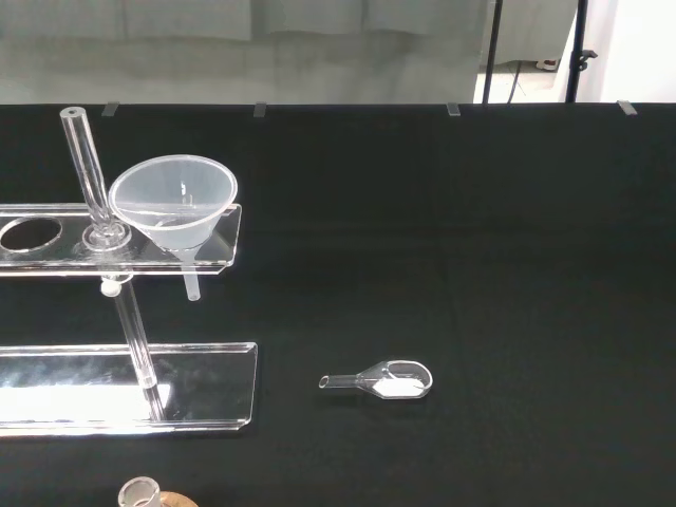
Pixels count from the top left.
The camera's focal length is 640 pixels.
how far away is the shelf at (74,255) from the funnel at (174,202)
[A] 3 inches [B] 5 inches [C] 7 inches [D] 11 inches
A
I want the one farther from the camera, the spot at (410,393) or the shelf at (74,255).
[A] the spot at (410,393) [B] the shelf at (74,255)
A
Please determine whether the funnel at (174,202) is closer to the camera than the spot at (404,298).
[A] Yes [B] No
A
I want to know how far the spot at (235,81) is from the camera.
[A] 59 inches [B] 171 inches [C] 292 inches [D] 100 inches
A
